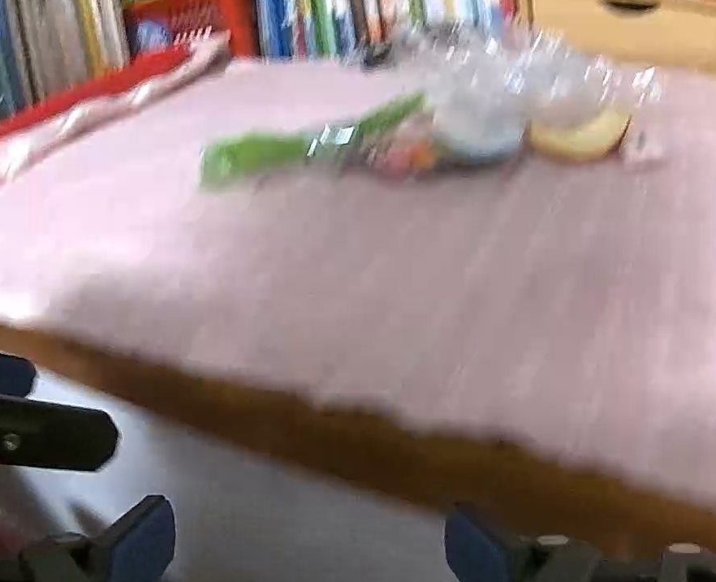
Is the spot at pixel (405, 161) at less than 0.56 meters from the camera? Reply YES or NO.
YES
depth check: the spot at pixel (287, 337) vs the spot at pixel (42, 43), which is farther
the spot at pixel (42, 43)
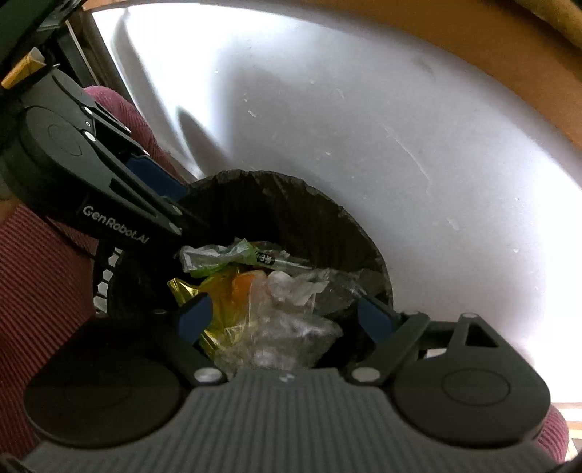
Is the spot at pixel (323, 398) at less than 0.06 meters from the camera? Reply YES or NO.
YES
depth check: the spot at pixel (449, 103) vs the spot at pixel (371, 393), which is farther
the spot at pixel (449, 103)
